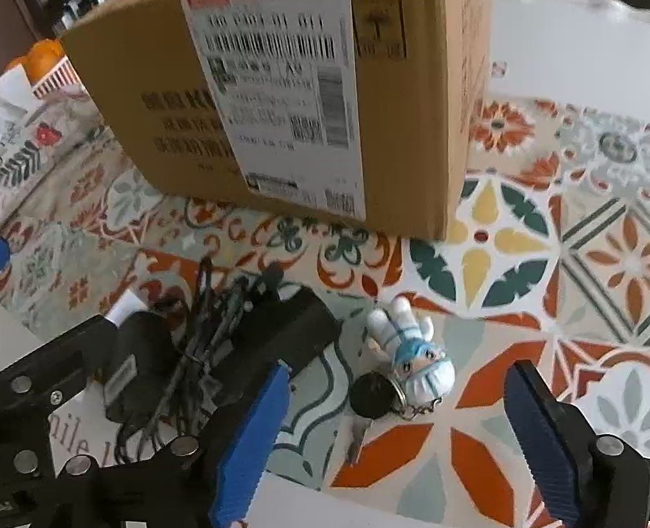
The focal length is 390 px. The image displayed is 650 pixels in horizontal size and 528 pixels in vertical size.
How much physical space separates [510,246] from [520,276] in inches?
0.77

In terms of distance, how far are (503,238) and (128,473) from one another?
7.98 inches

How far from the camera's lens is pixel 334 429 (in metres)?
0.173

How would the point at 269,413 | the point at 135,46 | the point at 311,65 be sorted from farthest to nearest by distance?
1. the point at 135,46
2. the point at 311,65
3. the point at 269,413

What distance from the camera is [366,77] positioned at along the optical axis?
13.1 centimetres

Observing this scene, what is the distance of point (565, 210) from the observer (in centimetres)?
19.9

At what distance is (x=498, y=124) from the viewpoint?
0.248 m

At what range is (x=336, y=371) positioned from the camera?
0.617ft

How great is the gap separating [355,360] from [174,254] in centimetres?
14.7

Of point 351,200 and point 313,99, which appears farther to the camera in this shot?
point 351,200

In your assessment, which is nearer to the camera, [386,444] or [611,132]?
[386,444]

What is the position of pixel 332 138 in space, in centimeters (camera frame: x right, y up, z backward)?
(0.2, 5.5, -16.6)

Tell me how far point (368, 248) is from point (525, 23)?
325 mm

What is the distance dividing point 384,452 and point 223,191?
18.0 centimetres

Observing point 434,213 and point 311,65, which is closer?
point 311,65

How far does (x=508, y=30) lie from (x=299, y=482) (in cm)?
42.4

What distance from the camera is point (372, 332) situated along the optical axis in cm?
18.1

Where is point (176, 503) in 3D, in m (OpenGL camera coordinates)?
(-0.031, -0.045, -0.062)

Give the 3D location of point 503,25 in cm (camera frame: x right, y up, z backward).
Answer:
(17.7, 25.5, -32.8)

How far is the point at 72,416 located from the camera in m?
0.215

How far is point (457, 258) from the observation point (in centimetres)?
20.2

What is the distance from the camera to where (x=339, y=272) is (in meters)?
0.217

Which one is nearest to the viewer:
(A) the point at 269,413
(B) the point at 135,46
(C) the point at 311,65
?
(A) the point at 269,413
